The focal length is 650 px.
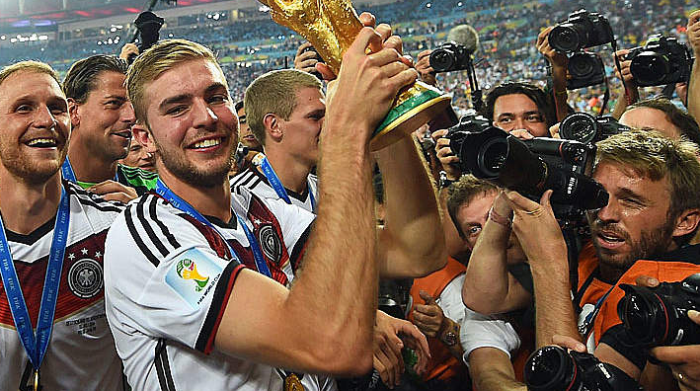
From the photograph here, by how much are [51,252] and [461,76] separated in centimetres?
2226

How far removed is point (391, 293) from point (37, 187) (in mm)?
1607

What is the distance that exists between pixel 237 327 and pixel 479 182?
177cm

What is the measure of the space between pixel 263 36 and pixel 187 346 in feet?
95.8

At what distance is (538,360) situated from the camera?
5.29 ft

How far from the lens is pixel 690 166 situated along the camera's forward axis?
7.80 ft

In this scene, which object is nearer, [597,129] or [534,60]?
[597,129]

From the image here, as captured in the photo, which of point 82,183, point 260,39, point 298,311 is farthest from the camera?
point 260,39

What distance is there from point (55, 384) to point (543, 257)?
1.67 m

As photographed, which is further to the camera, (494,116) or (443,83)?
(443,83)

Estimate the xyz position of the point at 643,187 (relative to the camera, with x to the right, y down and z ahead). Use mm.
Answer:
(930, -35, 2295)

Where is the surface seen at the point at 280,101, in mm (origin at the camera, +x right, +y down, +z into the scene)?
(-368, -493, 3351)

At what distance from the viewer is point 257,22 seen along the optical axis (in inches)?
1176

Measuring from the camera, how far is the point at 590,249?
2648 mm

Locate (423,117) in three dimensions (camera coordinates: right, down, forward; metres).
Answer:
(0.16, -0.19, 1.55)

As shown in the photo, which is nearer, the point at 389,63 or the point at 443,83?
the point at 389,63

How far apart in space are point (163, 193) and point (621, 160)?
1507 millimetres

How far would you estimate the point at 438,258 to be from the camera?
7.52 ft

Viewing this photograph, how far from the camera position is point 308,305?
1.39m

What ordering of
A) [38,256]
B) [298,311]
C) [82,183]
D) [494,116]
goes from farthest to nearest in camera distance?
[494,116], [82,183], [38,256], [298,311]

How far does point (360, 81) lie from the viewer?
147 centimetres

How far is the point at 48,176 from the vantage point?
2350 mm

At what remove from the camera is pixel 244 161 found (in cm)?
465
